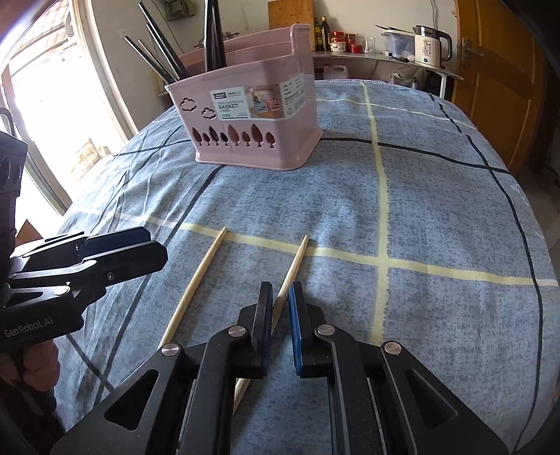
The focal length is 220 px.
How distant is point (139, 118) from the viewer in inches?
40.41

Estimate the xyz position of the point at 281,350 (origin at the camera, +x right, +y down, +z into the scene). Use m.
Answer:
(0.001, 0.063, 0.106)

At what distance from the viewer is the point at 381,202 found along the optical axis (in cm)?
15.5

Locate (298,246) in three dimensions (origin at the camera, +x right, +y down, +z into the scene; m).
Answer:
(0.013, 0.008, 0.146)

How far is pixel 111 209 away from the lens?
0.22m

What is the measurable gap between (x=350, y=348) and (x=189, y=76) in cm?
28.4

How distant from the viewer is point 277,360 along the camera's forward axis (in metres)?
0.10

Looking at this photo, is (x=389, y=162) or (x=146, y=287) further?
(x=389, y=162)

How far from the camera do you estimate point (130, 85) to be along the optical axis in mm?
845

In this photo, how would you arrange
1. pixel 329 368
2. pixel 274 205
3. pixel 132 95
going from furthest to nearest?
pixel 132 95, pixel 274 205, pixel 329 368

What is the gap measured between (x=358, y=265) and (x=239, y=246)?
3.30 inches

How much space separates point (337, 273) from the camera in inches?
5.03

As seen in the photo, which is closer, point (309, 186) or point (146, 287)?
point (146, 287)

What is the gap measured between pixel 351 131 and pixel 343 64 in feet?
4.27

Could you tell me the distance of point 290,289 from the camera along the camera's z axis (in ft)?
0.38

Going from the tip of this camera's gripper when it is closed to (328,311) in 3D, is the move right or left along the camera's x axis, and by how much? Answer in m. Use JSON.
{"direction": "right", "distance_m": 0.027}

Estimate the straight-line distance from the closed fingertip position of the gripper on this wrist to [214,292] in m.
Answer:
0.04

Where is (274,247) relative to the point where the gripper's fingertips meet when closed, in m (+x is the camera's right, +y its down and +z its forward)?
(-0.004, -0.028, 0.019)

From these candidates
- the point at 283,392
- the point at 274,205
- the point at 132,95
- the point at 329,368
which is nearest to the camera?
the point at 329,368

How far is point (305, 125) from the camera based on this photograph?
195mm

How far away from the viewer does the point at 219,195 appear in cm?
19.2

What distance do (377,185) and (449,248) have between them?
8.0 centimetres

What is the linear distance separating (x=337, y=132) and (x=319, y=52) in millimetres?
1174

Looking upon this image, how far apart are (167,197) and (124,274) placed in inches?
5.29

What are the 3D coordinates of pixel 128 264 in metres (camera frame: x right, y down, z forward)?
(-0.081, 0.016, 0.096)

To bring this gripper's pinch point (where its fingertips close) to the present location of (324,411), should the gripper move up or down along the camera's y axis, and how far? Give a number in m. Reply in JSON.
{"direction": "down", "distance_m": 0.053}

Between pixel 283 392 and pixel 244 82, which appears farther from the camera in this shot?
pixel 244 82
